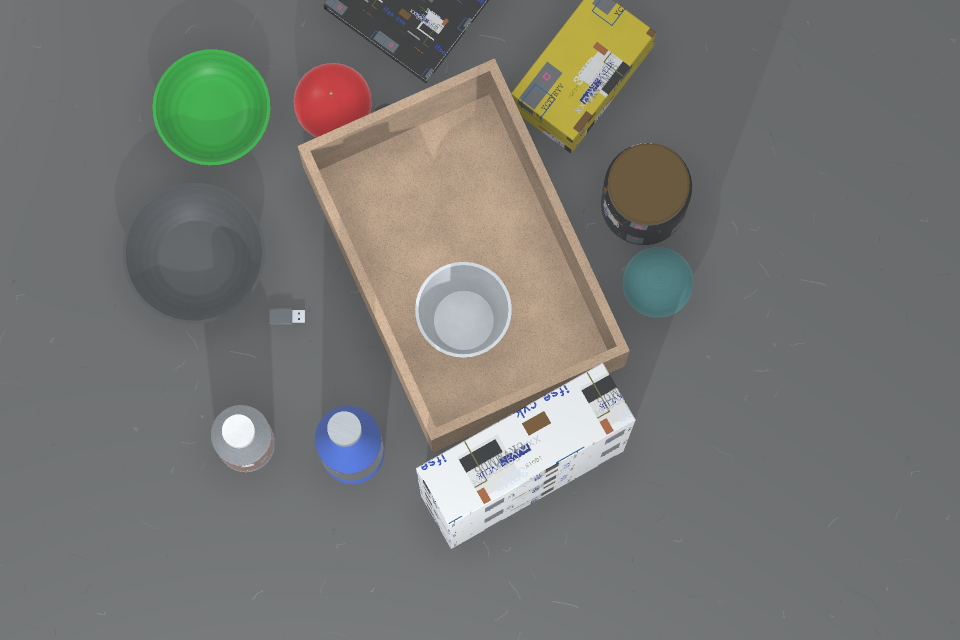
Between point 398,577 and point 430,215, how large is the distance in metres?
0.35

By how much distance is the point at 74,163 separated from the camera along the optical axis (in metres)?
3.71

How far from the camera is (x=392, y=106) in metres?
3.59

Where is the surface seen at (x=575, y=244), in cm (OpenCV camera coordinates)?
(8.8, -7.0, 357.6)

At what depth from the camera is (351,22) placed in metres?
3.71

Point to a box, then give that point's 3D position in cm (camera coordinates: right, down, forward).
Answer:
[582, 70], at (9.6, -23.4, 364.4)

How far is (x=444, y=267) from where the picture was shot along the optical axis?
3608 mm

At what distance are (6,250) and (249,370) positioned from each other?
0.26m

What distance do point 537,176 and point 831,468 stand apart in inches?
15.65

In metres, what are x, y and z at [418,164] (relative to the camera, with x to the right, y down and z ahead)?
(-0.059, -0.148, 3.704)

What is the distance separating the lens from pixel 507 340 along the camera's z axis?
3.68 meters

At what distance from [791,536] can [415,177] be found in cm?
49.4

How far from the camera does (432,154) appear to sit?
370.5 centimetres

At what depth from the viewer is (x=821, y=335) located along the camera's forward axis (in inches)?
145.12

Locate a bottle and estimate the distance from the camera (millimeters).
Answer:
(243, 438), 3553 millimeters

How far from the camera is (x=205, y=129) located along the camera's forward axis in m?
3.71
